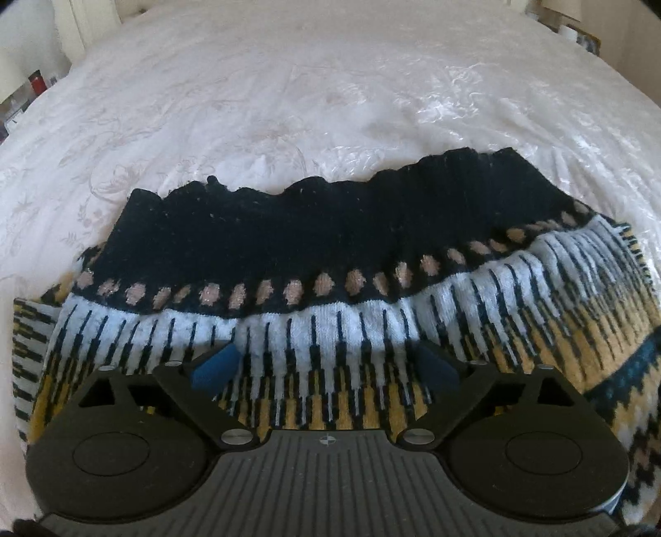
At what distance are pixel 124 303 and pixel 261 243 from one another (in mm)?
73

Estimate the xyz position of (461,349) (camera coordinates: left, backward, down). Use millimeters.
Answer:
(-50, -109, 30)

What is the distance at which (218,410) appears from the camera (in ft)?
0.226

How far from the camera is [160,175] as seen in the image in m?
0.193

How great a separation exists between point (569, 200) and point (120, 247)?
25.4cm

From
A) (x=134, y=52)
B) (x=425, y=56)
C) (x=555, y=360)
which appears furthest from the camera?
(x=134, y=52)

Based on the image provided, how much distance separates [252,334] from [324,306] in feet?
0.100

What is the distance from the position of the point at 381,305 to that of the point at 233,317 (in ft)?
0.196

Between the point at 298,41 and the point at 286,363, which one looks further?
the point at 298,41

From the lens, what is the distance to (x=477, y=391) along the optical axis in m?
0.074

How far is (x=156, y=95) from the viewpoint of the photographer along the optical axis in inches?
10.56

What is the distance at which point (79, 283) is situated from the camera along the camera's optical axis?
0.120 metres

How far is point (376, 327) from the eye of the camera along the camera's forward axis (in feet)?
0.376

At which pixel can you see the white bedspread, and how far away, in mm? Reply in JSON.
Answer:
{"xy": [289, 103], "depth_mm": 232}

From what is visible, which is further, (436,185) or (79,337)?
(436,185)

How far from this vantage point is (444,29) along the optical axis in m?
0.342

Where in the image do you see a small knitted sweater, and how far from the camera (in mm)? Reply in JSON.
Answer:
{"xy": [331, 264], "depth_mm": 130}

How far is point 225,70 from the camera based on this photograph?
28.2 centimetres

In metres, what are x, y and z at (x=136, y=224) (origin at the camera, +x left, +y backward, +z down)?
(0.102, -0.138, -0.026)
